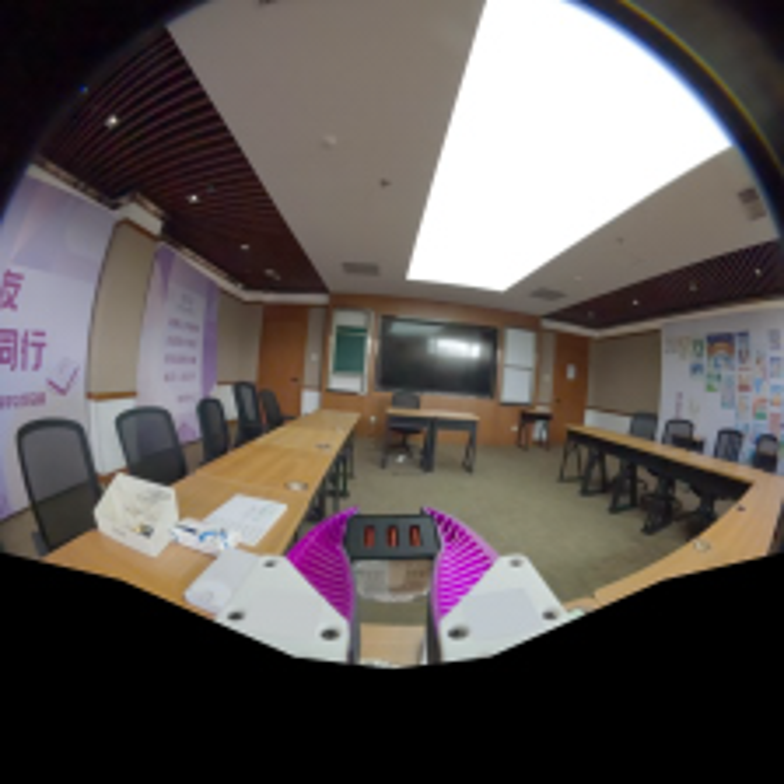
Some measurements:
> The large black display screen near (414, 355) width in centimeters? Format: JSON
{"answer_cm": 125.6}
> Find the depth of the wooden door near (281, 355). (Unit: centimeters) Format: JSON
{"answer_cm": 558.5}
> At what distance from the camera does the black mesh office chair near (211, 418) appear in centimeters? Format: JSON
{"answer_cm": 176.9}
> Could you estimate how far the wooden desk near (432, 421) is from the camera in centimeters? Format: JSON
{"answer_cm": 375.6}
